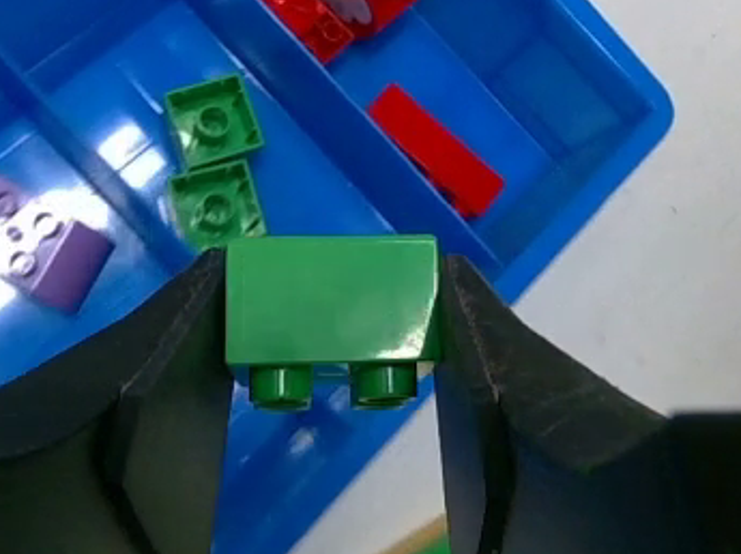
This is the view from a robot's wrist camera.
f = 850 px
Q1. Which way across the photo must the purple lego seen at [3, 228] be dragged so that it reaches the small green studded plastic brick seen at [213, 114]? Pick right or left.
1: right 2: left
A1. 1

Q2. Is the small green studded plastic brick seen at [213, 114] thinner than 2 cm across?
1: Yes 2: No
A2. 2

Q3. When the small green studded plastic brick seen at [213, 114] is moved to the purple lego seen at [3, 228], is the motion up or down in the image?
1: down 2: up
A3. 1

